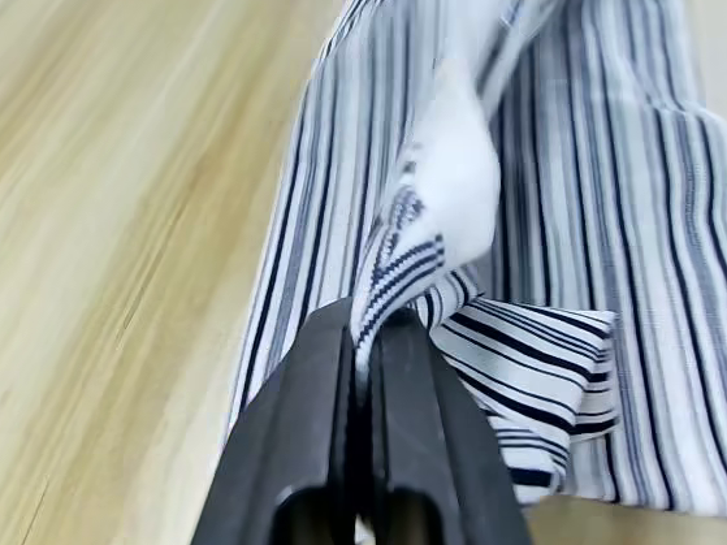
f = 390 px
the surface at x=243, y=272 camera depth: 20.6 cm.
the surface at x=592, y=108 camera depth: 19.8 cm.
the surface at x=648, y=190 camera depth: 17.5 cm.
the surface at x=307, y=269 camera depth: 19.2 cm.
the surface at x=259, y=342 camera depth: 18.2 cm.
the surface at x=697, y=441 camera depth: 13.1 cm.
